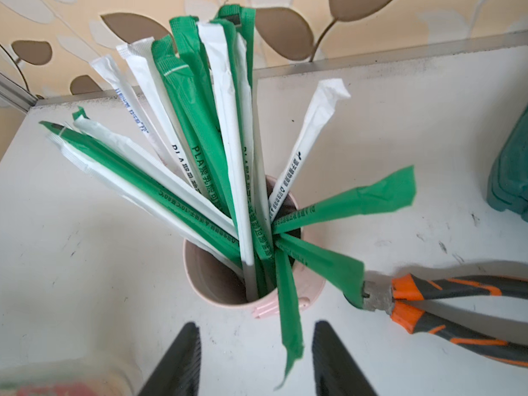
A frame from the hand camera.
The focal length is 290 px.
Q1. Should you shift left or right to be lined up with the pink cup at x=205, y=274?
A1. left

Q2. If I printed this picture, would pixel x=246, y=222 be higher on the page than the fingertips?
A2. yep

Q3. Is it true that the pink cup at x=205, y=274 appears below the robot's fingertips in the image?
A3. nope

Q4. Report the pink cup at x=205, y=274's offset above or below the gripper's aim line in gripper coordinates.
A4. down 7.5 centimeters

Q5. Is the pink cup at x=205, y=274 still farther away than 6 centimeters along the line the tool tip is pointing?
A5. yep

